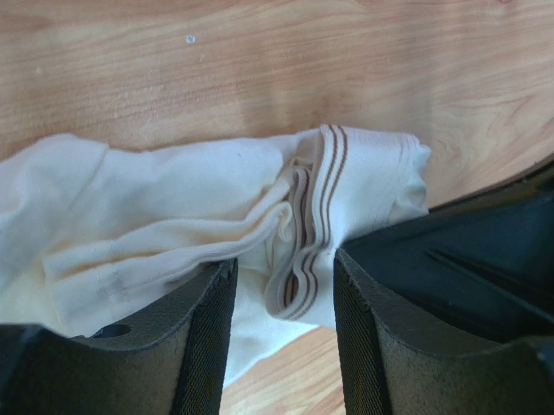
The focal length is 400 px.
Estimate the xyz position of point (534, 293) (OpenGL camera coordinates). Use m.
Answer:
(0.087, -0.029, -0.131)

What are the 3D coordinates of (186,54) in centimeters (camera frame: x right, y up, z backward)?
(-3.1, 5.2, -13.5)

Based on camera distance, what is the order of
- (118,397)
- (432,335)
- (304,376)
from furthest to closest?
(304,376) → (432,335) → (118,397)

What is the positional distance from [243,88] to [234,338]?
100mm

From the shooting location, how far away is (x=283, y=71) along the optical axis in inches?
6.13

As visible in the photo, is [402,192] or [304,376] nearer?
[402,192]

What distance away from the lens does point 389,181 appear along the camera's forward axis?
150 mm

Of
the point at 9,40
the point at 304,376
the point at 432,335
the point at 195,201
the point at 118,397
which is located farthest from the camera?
the point at 304,376

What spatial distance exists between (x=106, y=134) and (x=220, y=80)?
0.04 meters

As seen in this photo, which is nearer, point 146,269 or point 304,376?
point 146,269

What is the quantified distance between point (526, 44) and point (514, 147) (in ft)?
0.21

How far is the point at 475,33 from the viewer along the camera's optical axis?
0.21m

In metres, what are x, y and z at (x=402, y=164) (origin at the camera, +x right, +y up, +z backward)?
(0.048, 0.016, -0.150)

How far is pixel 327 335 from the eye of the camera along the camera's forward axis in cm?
20.0

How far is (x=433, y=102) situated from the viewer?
206 mm

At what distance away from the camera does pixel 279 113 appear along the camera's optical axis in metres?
0.16

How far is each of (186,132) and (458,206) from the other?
102mm

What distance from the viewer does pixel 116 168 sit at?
0.410ft

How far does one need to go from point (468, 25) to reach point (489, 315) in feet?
0.52

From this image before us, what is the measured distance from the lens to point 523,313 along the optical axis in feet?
0.42

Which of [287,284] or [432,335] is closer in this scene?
[432,335]

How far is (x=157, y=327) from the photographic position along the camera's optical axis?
0.255 ft

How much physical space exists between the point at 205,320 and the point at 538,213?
0.11 m
